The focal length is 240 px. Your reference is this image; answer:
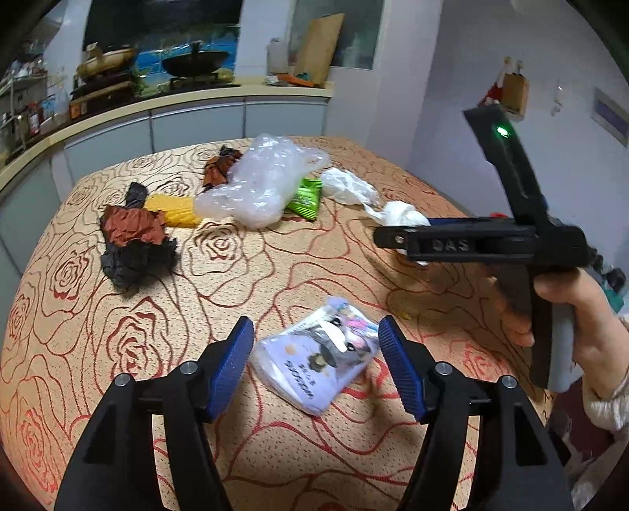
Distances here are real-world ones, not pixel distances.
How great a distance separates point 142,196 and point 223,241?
0.093 m

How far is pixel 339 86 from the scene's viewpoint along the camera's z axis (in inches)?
32.37

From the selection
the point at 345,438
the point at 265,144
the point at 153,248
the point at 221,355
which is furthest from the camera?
the point at 265,144

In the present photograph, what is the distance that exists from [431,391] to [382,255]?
0.174 m

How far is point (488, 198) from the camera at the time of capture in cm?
158.9

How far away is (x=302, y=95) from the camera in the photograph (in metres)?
0.835

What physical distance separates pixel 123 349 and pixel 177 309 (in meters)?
0.054

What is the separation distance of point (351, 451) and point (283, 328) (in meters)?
0.091

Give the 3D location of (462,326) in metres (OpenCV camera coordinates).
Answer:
(0.127, 0.056, 0.174)

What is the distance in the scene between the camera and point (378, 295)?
0.626 ft

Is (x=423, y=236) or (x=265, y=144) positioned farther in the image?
(x=265, y=144)

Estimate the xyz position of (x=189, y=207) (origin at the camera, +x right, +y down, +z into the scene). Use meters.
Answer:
(-0.130, -0.056, 0.225)

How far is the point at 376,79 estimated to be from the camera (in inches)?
26.34

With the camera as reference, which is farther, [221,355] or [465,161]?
[465,161]

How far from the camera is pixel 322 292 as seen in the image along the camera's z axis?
186mm

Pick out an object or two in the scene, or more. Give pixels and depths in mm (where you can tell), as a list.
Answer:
- rose-patterned table [274, 275]: 193 mm
- wall [570, 78]
- purple printed snack packet [318, 361]: 117 mm

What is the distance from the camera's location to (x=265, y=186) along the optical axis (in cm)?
20.8

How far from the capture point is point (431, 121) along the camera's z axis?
5.824ft
